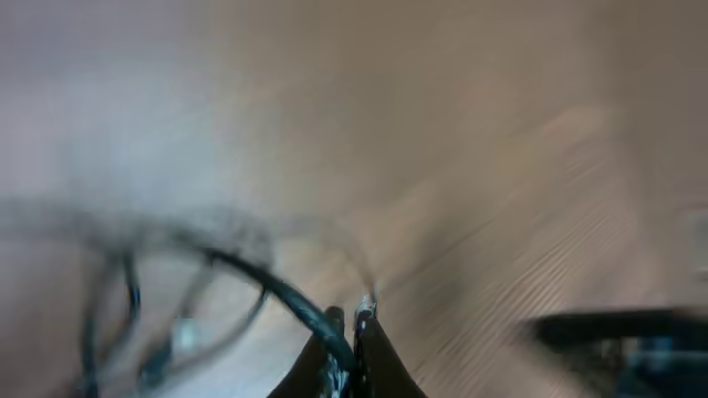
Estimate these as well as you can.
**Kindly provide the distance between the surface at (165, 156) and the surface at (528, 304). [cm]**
43.3 cm

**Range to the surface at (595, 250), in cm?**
54.7 cm

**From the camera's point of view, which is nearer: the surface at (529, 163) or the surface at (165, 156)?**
The surface at (165, 156)

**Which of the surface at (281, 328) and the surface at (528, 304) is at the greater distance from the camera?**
The surface at (528, 304)

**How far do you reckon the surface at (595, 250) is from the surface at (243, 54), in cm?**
56.2 cm

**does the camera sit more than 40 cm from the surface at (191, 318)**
No

